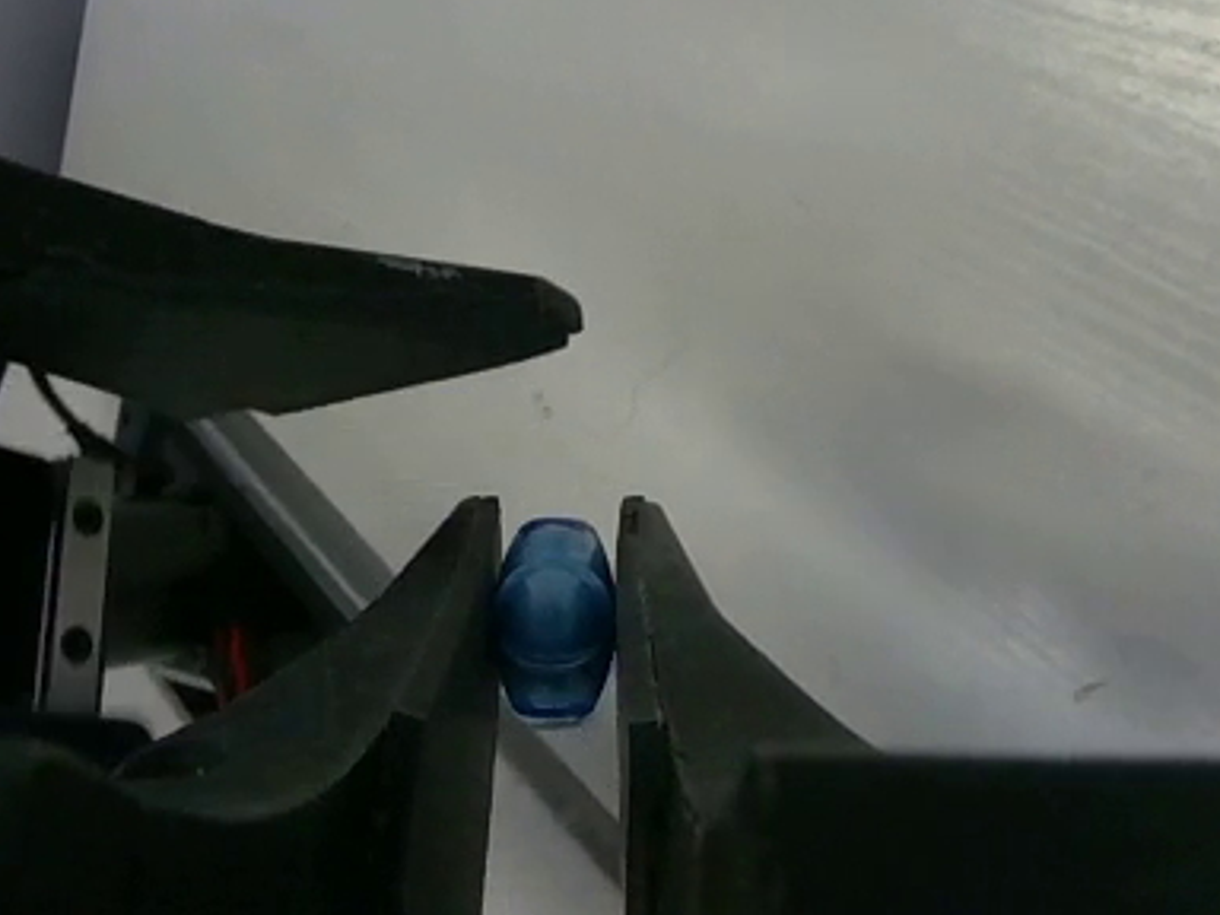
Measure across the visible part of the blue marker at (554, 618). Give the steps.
Real span ≈ 2.1 cm
Endpoints: (554, 519), (554, 725)
Span in pixels = 725 − 519 = 206 px
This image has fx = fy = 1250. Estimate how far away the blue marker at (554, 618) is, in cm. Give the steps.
Distance = focal length × real span / span in pixels = 1250 × 2.1 / 206 = 12.7 cm
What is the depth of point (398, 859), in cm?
7.1
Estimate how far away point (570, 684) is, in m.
0.126
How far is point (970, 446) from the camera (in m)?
0.244
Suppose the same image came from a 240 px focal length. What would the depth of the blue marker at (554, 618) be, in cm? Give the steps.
Distance = focal length × real span / span in pixels = 240 × 2.1 / 206 = 2.4 cm
